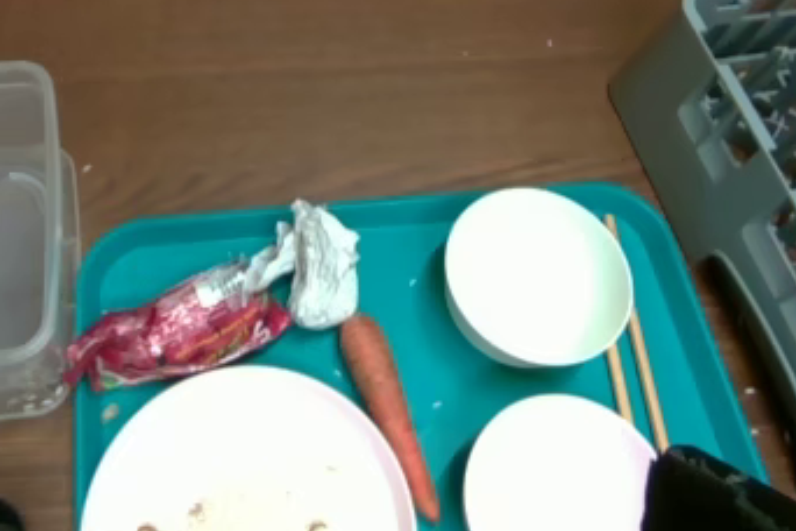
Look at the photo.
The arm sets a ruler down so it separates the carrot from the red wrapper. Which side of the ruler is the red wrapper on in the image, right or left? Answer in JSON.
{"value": "left"}
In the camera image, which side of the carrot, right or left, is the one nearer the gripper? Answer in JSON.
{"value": "left"}
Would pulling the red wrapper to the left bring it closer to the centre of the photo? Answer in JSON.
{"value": "no"}
